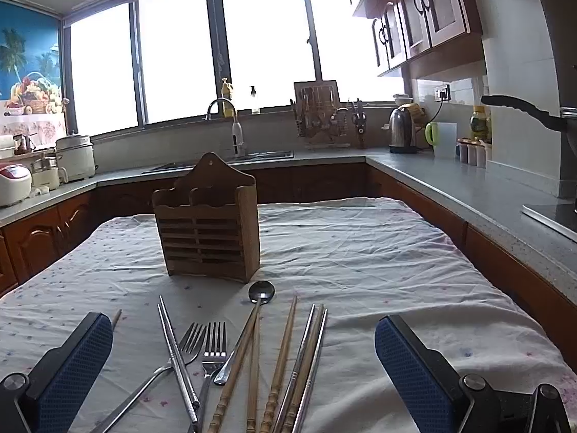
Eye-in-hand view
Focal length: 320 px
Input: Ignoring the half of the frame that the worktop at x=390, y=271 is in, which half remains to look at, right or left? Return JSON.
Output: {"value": "left"}
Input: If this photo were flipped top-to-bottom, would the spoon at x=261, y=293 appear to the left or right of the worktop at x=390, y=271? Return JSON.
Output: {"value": "left"}
